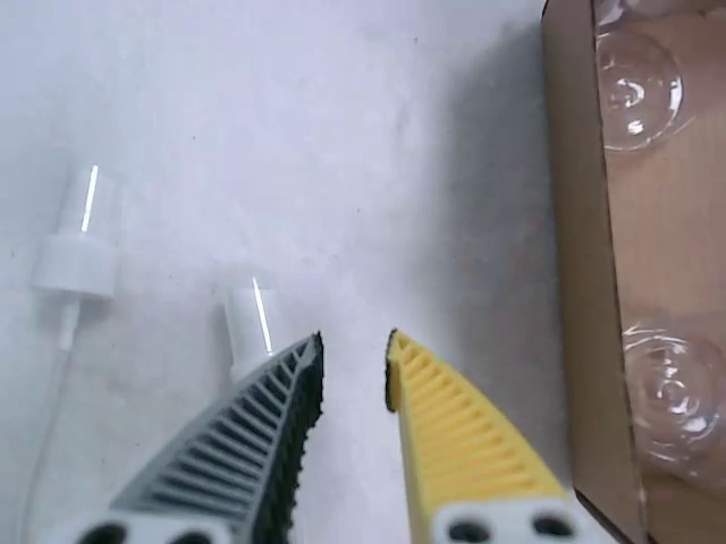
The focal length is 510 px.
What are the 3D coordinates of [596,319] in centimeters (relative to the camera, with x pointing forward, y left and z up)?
(12.4, -5.6, -1.1)

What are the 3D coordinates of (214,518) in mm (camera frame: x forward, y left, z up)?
(75, 22, -36)

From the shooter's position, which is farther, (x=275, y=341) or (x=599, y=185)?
(x=275, y=341)

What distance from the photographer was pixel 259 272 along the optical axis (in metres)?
0.172

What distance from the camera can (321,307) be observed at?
16.8cm

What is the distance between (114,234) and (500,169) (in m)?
0.132

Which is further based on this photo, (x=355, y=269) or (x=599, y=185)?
(x=355, y=269)

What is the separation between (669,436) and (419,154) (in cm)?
11.5

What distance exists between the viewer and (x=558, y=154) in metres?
0.158

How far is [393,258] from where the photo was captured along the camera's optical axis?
0.553ft

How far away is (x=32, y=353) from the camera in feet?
0.568

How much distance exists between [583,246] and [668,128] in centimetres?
6.7

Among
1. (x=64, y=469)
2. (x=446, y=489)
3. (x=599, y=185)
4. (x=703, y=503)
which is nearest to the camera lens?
(x=446, y=489)

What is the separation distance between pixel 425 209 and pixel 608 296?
0.234 feet

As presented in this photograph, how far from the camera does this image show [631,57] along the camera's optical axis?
0.171m

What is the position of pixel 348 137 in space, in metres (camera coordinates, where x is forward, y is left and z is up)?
(0.178, 0.005, 0.047)

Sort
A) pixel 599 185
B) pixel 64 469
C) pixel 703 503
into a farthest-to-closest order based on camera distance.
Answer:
1. pixel 64 469
2. pixel 703 503
3. pixel 599 185

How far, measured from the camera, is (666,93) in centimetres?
16.8

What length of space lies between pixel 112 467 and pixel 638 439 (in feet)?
0.531

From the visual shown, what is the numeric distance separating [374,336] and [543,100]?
0.098 meters

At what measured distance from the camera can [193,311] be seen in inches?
6.75

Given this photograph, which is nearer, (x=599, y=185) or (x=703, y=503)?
(x=599, y=185)

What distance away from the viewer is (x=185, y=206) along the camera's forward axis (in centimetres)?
17.8
